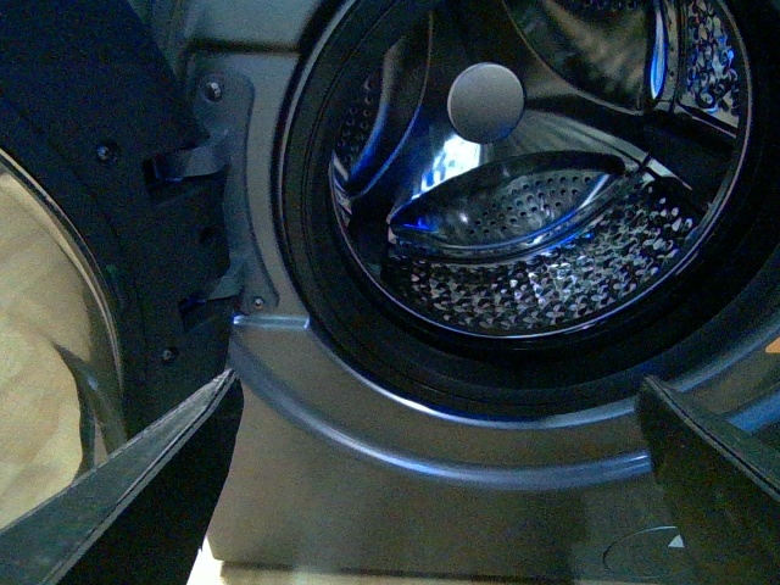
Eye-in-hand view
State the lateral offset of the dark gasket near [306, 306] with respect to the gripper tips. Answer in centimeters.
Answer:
Roughly 7.2 centimeters to the left.
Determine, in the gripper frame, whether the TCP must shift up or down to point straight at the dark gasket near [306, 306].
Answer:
It's down in the gripper's frame.
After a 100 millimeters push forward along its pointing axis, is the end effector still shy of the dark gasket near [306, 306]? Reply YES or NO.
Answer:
YES
